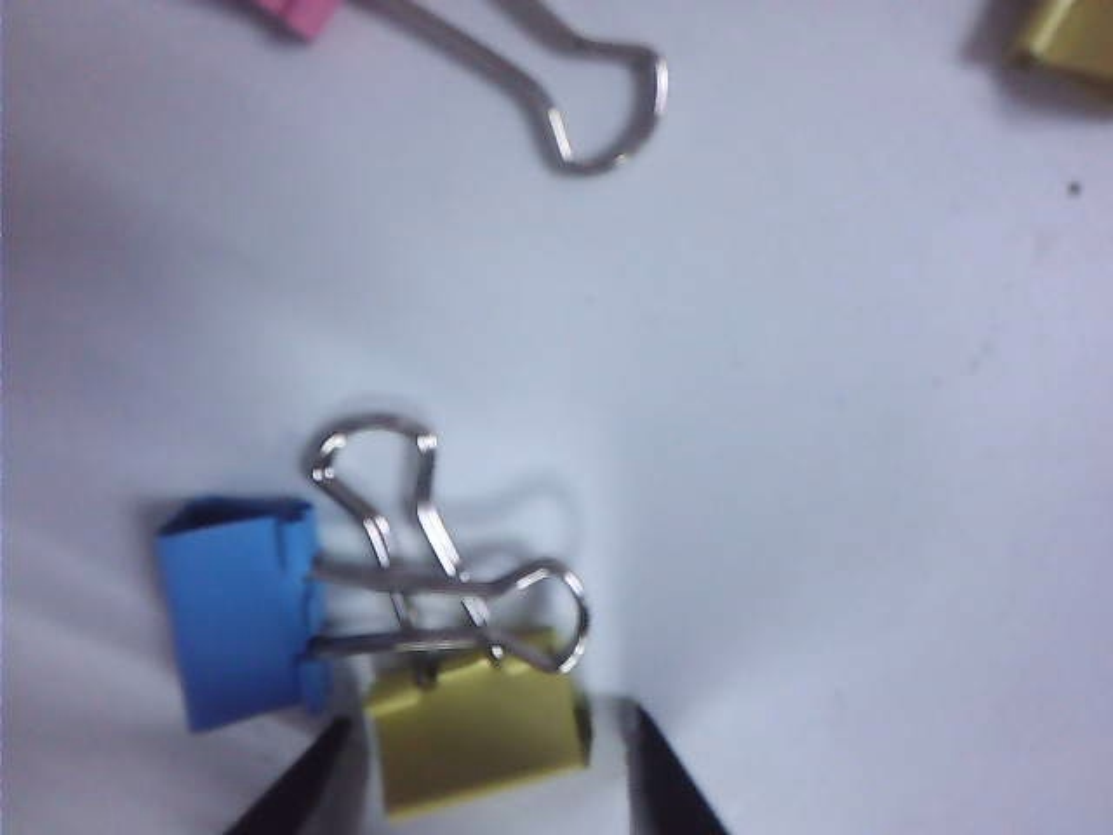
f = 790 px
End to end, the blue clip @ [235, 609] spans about 1.0 in.
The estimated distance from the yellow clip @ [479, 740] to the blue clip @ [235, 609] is 1.3 in.
